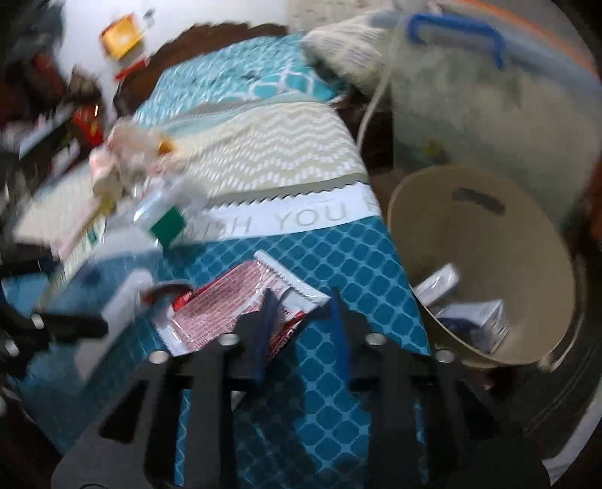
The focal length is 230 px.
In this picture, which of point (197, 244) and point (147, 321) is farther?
point (197, 244)

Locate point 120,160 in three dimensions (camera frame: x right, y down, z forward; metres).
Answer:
(-0.219, -0.099, 0.206)

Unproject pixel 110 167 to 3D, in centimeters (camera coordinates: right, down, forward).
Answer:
(-22.8, -8.9, 19.7)

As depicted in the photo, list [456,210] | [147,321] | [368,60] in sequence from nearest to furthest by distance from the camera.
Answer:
[147,321] → [456,210] → [368,60]

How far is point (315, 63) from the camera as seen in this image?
56.5cm

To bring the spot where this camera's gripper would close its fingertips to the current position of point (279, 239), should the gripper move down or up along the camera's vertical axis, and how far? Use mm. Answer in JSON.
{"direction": "up", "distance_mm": 39}

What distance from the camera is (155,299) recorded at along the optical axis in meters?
0.140

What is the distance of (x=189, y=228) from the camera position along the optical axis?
0.613 ft

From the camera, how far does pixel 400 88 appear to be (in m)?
0.336

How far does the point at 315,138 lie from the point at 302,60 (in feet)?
2.038

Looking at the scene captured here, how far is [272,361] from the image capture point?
109 mm

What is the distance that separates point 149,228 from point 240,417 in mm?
145

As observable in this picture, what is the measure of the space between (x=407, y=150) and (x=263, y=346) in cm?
47.3

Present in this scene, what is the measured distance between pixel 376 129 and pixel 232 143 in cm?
36.7

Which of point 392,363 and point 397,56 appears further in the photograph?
point 397,56

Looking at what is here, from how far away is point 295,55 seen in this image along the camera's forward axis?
3.773 ft

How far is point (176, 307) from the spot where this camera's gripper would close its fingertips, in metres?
0.084

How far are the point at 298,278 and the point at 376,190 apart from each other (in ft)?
1.531

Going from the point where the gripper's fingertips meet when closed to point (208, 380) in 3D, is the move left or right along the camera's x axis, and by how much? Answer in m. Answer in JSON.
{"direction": "left", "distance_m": 0.029}

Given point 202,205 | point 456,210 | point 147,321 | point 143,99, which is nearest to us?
point 147,321

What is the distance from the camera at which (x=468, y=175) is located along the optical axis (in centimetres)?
21.1

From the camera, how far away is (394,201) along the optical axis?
18.8 centimetres

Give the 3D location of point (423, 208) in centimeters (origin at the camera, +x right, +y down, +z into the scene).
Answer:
(13.2, -3.7, 22.5)

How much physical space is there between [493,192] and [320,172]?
0.705 feet

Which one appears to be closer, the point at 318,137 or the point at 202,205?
the point at 202,205

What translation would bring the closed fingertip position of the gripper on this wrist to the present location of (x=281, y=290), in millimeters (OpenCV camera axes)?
(-13, -8, 3)

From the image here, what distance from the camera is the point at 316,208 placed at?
0.177m
